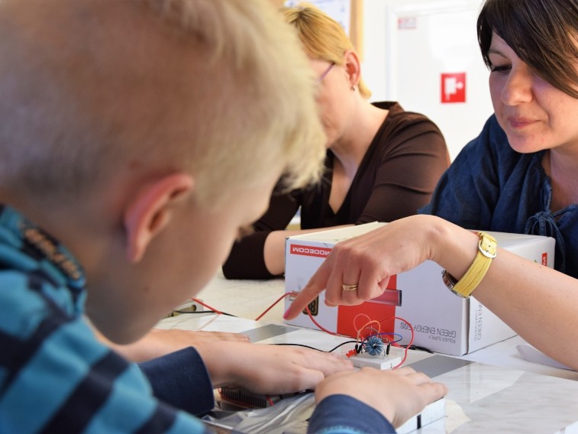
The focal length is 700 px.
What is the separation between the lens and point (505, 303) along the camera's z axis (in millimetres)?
1110

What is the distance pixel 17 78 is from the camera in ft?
1.72

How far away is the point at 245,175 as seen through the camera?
597mm

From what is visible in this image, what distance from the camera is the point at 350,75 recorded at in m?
2.03

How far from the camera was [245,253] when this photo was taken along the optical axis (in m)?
1.74

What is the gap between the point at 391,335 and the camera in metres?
1.24

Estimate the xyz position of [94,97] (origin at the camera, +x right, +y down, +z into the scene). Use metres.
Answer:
(-0.14, -0.09, 0.51)

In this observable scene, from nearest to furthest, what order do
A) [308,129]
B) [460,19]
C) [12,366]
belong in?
1. [12,366]
2. [308,129]
3. [460,19]

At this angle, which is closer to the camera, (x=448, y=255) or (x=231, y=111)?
(x=231, y=111)

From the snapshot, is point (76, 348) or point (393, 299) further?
point (393, 299)

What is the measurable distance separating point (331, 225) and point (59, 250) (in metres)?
1.57

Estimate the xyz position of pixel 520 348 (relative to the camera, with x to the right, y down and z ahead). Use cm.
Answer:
(39, 22, 116)

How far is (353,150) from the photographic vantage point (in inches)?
83.5

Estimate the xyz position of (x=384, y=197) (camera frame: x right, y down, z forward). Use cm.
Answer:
(26, -5, 188)

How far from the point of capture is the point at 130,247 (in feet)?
1.78

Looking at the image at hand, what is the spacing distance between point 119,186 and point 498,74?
1.06 meters

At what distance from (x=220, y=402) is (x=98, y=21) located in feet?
1.81

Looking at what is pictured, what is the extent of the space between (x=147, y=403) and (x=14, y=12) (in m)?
0.32

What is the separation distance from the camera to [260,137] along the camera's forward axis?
0.59 meters

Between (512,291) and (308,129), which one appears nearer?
(308,129)

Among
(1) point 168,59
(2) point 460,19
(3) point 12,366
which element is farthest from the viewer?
(2) point 460,19

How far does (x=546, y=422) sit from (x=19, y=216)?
649 mm

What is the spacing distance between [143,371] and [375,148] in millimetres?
1323
